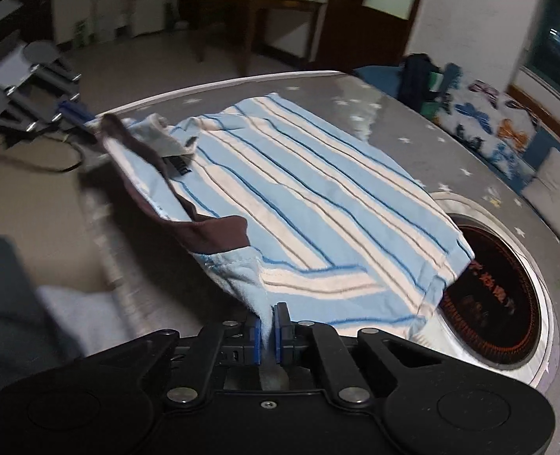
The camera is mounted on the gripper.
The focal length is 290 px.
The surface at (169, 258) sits 266 millimetres from the camera.
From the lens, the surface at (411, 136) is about 541 millimetres away.
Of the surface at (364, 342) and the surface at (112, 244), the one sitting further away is the surface at (112, 244).
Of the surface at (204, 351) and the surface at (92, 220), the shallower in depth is the surface at (204, 351).
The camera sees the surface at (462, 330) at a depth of 263 millimetres.
